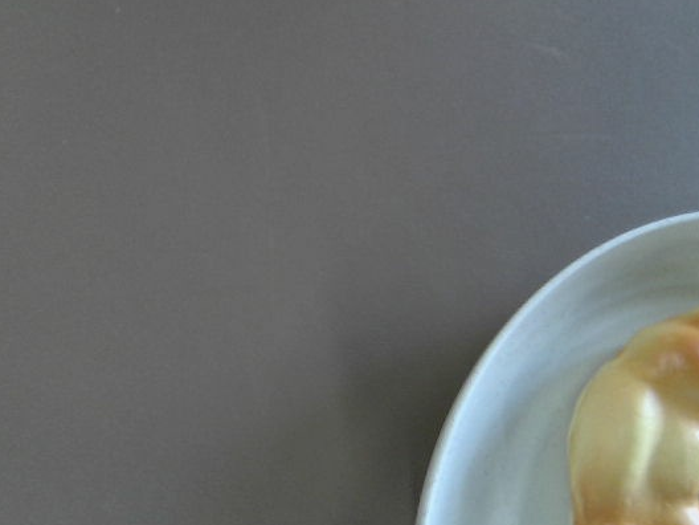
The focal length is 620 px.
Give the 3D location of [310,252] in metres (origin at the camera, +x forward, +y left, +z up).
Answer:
(0.175, 0.011, 0.003)

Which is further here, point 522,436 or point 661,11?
point 661,11

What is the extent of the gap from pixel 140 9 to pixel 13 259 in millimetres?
78

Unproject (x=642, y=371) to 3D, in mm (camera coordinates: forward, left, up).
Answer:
(159, -77, -29)

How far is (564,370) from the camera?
0.572 feet

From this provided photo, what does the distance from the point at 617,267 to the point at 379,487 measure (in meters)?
0.092

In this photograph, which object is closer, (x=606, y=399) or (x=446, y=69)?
(x=606, y=399)

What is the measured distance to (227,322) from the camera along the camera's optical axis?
0.171m

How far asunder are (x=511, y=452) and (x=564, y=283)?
50 millimetres

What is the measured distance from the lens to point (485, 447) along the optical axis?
170 mm

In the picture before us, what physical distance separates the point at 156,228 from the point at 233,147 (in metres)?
0.031

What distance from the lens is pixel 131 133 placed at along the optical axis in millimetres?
174

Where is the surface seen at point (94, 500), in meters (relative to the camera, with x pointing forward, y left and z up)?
(0.163, 0.067, -0.063)

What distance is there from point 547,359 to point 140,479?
116mm

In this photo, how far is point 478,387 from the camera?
16.7 cm

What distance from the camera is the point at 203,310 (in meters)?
0.171

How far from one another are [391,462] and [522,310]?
0.182 ft

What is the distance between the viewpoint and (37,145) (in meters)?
0.172

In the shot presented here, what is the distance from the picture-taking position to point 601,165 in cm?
18.5

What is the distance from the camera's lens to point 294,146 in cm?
17.8
